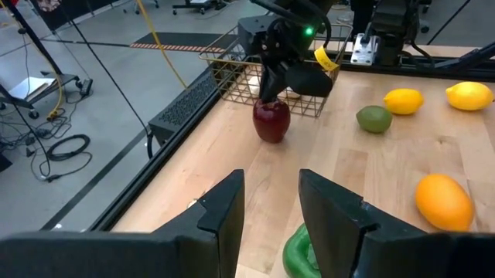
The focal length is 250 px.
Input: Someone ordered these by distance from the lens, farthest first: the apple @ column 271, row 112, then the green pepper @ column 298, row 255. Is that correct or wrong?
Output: correct
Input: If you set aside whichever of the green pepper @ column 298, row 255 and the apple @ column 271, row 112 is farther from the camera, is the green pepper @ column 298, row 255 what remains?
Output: yes
